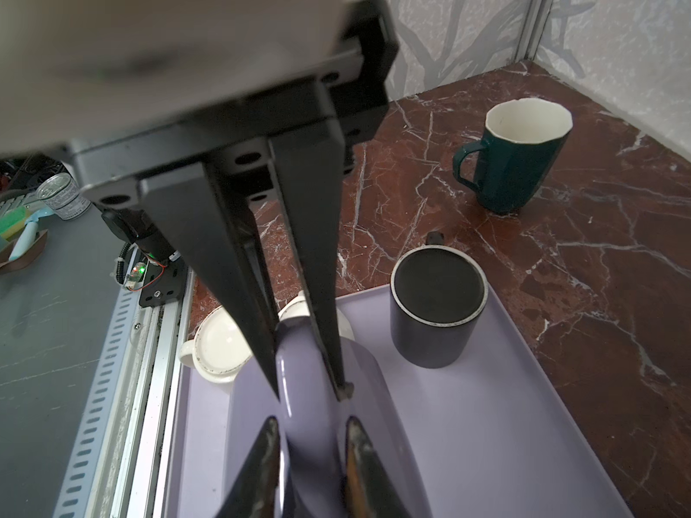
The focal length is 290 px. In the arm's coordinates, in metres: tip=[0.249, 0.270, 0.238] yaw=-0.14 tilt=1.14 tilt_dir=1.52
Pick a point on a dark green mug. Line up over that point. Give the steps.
Dark green mug: at (522, 162)
Going straight down, the gripper lands at: (310, 427)
Error right in the image ~ 0.218 m
Error up in the image ~ 0.268 m
Image right, in the arm's axes = (cos(yaw), sin(yaw)) = (cos(-0.14), sin(-0.14)) = (0.990, -0.140)
Image up, in the arm's axes = (-sin(yaw), cos(yaw)) = (0.140, 0.990)
Move = error right * image right + error up * image up = 0.218 * (0.990, -0.140) + 0.268 * (0.140, 0.990) = (0.253, 0.235) m
Target = tip + move = (0.249, 0.270) + (0.253, 0.235) = (0.502, 0.505) m
Length of the move = sqrt(0.253**2 + 0.235**2) = 0.345 m
Lined up already (within 0.02 m)? 0.345 >= 0.02, so no
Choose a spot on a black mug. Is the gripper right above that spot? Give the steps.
Black mug: at (438, 305)
Going straight down, the gripper lands at: (310, 427)
Error right in the image ~ 0.084 m
Error up in the image ~ 0.107 m
Image right, in the arm's axes = (cos(yaw), sin(yaw)) = (cos(-0.14), sin(-0.14)) = (0.990, -0.140)
Image up, in the arm's axes = (-sin(yaw), cos(yaw)) = (0.140, 0.990)
Move = error right * image right + error up * image up = 0.084 * (0.990, -0.140) + 0.107 * (0.140, 0.990) = (0.098, 0.094) m
Target = tip + move = (0.249, 0.270) + (0.098, 0.094) = (0.347, 0.364) m
Length of the move = sqrt(0.098**2 + 0.094**2) = 0.136 m
Lined up (within 0.02 m)? 0.136 >= 0.02, so no
